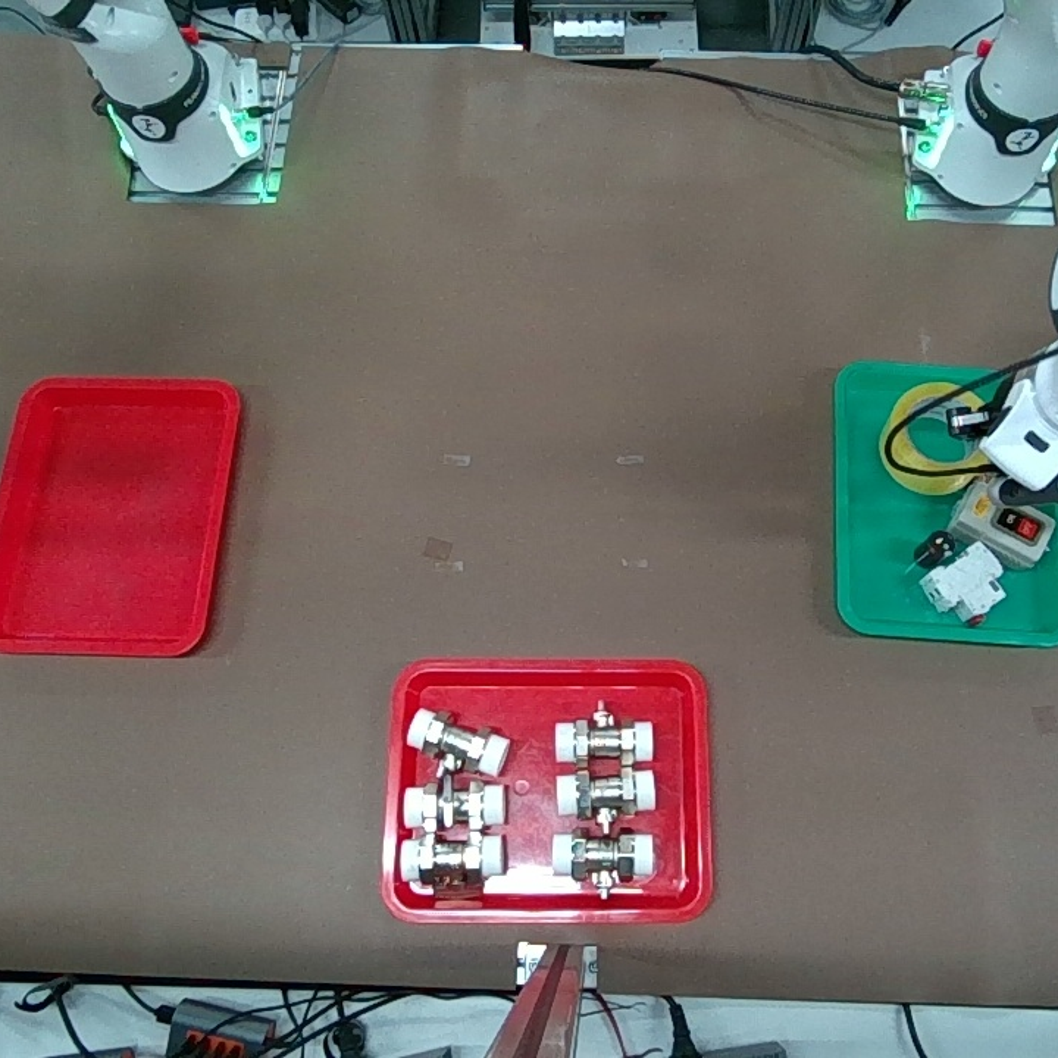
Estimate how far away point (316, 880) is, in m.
0.995
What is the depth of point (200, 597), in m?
1.072
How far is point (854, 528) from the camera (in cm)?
110.9
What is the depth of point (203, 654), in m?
1.069
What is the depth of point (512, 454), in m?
1.148
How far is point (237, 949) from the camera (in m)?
0.971
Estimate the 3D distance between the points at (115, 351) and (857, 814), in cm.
103.4
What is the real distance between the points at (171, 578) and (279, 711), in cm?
20.6
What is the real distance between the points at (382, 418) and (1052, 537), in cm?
78.6
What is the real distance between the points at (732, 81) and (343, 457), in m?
0.741
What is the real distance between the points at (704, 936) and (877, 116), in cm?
106.7
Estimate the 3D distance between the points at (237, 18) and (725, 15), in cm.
117.0
